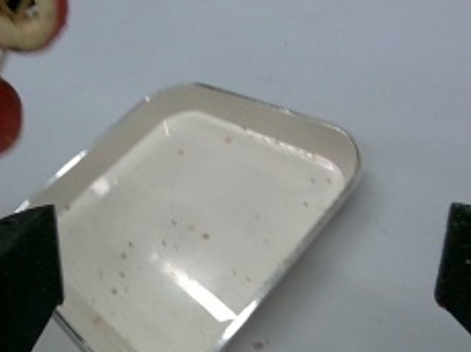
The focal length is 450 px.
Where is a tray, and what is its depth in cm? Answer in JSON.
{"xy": [197, 199], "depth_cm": 23.5}
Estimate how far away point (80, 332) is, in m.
0.19
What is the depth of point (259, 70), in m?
0.30
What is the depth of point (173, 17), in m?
0.39
